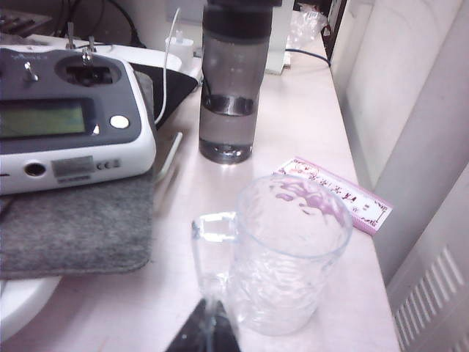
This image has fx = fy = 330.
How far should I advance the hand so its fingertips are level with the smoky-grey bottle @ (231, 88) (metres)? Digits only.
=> 0.29
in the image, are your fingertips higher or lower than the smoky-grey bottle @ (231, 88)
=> lower
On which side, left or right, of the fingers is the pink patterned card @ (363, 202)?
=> right
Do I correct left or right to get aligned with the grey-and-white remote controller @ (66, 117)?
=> left
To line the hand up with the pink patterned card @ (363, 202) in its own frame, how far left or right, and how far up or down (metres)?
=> right 0.14 / down 0.13
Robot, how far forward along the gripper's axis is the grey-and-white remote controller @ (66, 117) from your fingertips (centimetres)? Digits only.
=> 17
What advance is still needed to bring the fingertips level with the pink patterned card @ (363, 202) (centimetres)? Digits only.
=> 25
